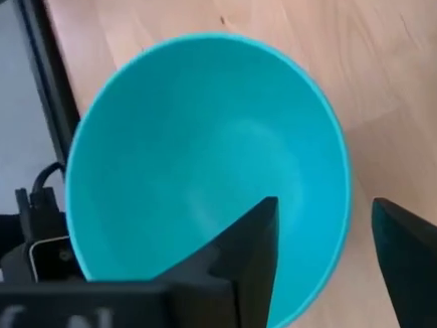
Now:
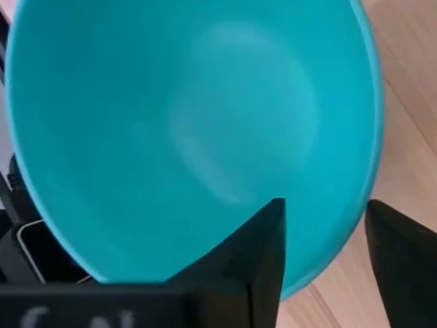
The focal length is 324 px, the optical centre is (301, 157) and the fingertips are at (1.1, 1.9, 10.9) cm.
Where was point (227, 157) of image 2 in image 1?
[228, 216]
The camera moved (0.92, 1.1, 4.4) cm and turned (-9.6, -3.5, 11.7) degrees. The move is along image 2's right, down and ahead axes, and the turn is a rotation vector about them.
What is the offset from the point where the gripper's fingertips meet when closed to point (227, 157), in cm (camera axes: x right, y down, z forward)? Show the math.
Same point in image 1: (228, 216)
Lens distortion: small
Corrected for the turn = (228, 216) rotated by (9.6, 3.5, -11.7) degrees = (257, 172)
Disparity in x = 257 - 227 = 30 px
Pixels from centre = 257 - 301 = -44 px
Depth = (focal length × move right - pixels from centre × move ahead) / disparity = (324 × 0.92 - (-44) × 4.4) / 30 = (298.08 - (-193.6)) / 30 = 491.68 / 30 = 16.4 cm
Right of the camera = (x - centre x) × depth / focal length = (227 - 301) × 16.4 / 324 = -3.7 cm
Down from the camera = (y - centre y) × depth / focal length = (157 - 157) × 16.4 / 324 = 0.0 cm
Offset = (right, down, depth) - fingertips = (-3.7, 0.0, 16.4) - (1.1, 1.9, 10.9) = (-4.8, -1.9, 5.5) cm
Would the fingertips close on that exact spot? no
